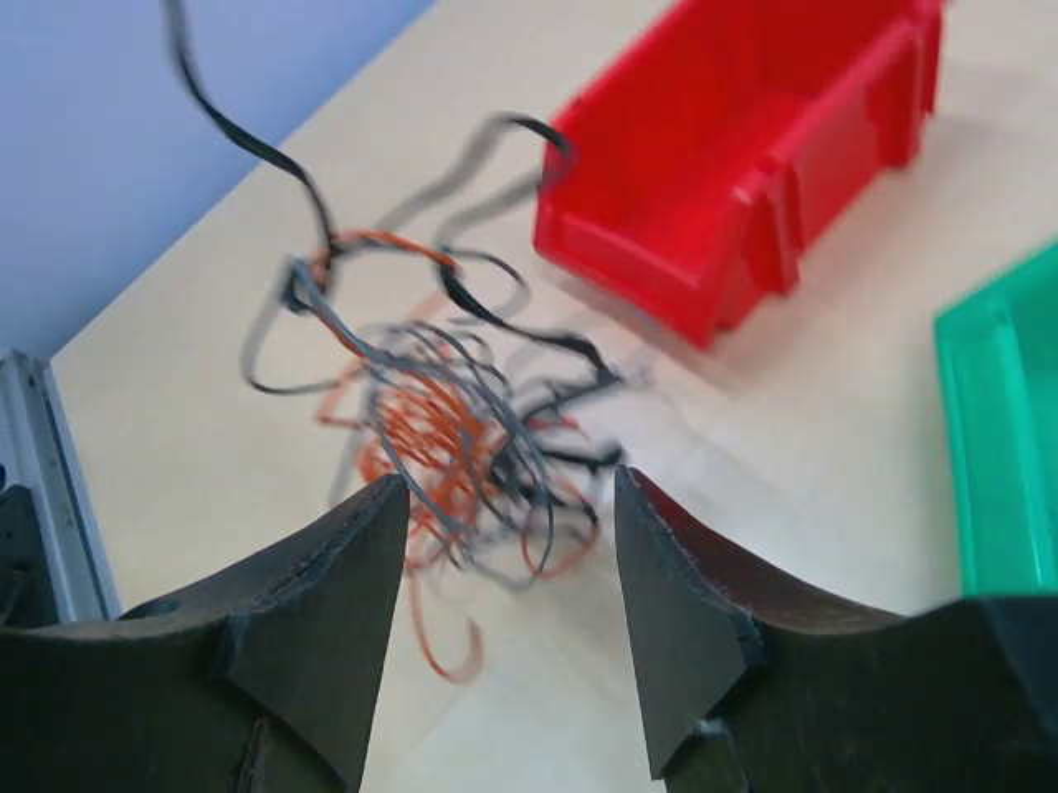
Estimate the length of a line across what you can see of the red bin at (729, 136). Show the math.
True size: about 12.9 cm
Edge pixels: (643, 35), (836, 216)
Apparent size = sqrt((836 - 643)^2 + (216 - 35)^2) = 265 px
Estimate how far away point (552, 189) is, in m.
0.33
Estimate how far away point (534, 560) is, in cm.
29.1
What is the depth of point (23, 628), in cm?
38.9
